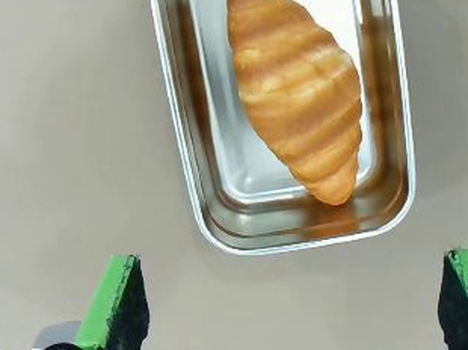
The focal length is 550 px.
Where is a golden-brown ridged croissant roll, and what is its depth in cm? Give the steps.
Position in the image: (299, 89)
Opposite edges: (226, 4), (357, 158)
Apparent size = √((357 − 226)² + (158 − 4)²) = 202 px
Physical size ≈ 11.9 cm
Distance = focal length × physical size / apparent size = 550 × 11.9 / 202 = 32.4 cm
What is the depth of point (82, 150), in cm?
35.2
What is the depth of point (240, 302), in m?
0.383
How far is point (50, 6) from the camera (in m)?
0.327
